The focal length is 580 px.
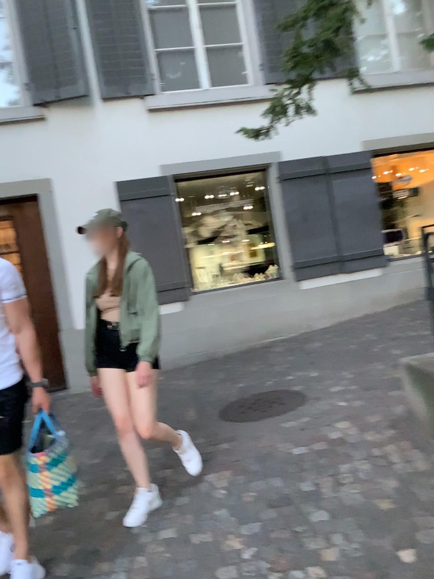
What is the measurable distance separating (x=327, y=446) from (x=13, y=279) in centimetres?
209

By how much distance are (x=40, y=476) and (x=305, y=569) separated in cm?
119

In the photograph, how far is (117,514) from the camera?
318 cm

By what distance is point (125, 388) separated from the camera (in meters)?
3.09

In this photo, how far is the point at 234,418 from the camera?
442 centimetres

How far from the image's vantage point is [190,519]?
2.97 metres

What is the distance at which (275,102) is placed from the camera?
254cm

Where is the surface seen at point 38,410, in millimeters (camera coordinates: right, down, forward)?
(-793, 535, 2596)

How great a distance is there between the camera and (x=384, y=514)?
271 centimetres

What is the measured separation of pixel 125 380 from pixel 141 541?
2.58ft

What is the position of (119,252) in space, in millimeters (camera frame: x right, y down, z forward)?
(-522, -200, 3124)

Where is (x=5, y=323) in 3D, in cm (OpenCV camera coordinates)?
(-93, 15, 256)

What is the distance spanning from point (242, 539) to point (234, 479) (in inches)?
25.5

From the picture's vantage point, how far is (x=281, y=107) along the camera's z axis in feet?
8.32

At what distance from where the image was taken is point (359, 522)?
2674 millimetres

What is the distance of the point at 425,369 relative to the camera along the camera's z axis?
3.51 meters
